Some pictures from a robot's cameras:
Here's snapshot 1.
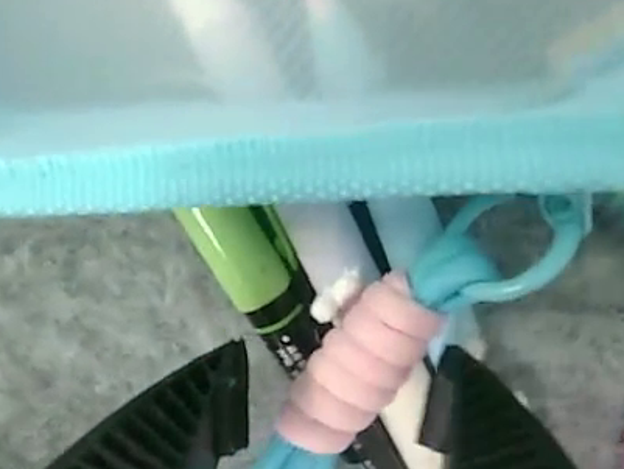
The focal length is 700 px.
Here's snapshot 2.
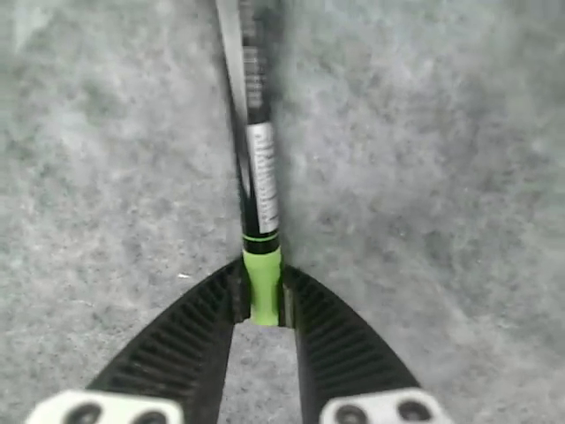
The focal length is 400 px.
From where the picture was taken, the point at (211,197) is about 5 inches away.
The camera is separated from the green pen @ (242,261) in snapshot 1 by 5 inches.
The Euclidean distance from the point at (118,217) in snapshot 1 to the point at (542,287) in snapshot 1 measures 4 inches.
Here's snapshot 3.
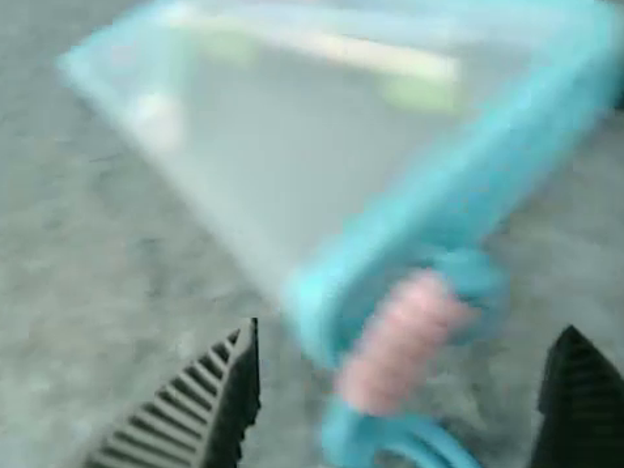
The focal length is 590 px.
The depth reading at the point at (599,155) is 8 inches.
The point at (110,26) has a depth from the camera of 14 inches.
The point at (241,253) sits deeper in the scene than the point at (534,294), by 2 inches.
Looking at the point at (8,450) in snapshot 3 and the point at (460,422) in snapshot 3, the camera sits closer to the point at (460,422) in snapshot 3.
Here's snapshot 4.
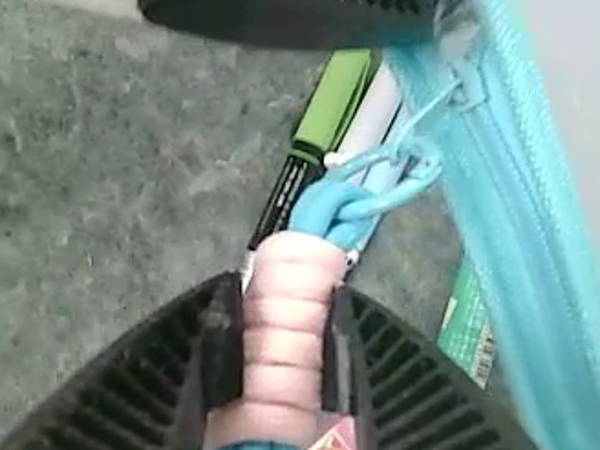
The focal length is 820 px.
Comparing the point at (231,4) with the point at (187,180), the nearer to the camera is the point at (231,4).
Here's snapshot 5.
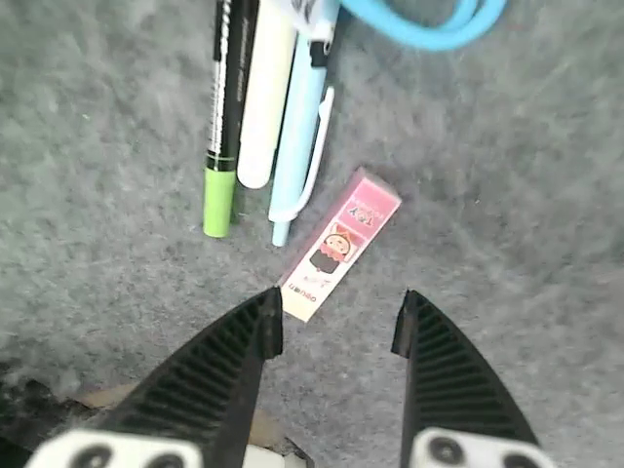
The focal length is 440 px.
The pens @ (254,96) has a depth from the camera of 6 inches.
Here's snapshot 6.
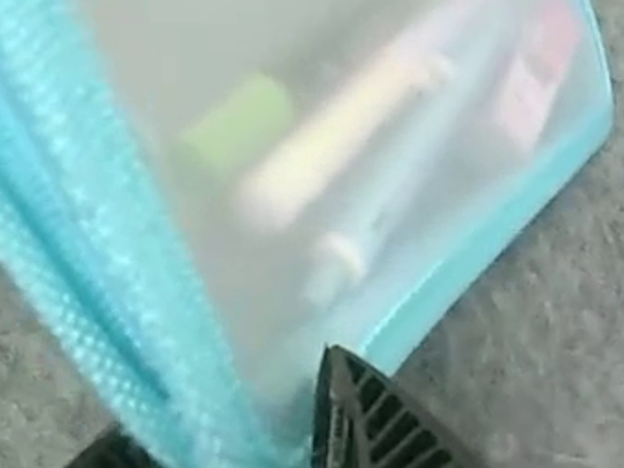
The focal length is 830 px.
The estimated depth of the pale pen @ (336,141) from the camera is 7 inches.
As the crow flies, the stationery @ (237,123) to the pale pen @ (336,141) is 1 inch.
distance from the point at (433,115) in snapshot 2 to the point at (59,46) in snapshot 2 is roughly 4 inches
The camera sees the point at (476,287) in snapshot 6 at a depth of 10 inches.
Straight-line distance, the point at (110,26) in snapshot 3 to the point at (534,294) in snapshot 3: 11 inches.
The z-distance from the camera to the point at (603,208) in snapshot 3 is 8 inches.
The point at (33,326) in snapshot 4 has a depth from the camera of 11 inches.
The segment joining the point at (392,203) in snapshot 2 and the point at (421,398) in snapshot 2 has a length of 2 inches.
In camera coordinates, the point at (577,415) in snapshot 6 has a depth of 10 inches.
